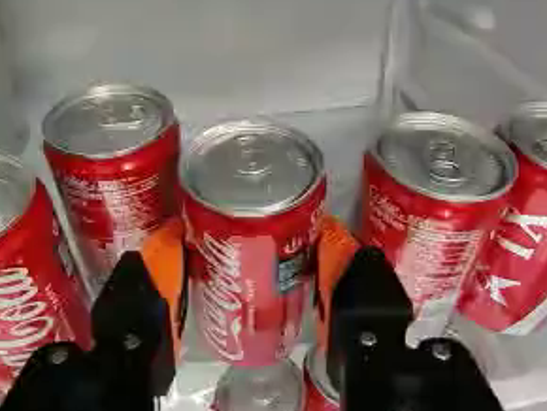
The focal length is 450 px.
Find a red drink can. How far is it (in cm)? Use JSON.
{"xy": [253, 176], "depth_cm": 15.3}
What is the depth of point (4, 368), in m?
0.161
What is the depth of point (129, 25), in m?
0.345
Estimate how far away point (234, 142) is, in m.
0.165
